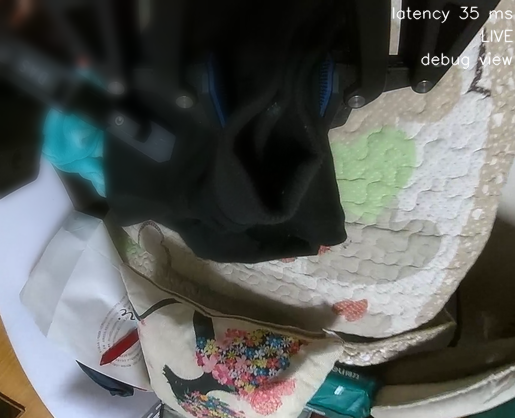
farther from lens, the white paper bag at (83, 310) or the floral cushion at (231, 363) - the white paper bag
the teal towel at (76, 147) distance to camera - 0.327 metres
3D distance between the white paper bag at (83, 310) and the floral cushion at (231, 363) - 0.381 metres
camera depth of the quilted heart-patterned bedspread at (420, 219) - 0.173 metres
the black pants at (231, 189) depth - 0.108 metres
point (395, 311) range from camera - 0.232 metres
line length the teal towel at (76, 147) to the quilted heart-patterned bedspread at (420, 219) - 0.526 metres
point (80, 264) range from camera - 0.406 metres
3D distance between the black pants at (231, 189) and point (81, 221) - 0.553 metres
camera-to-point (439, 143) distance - 0.134 metres
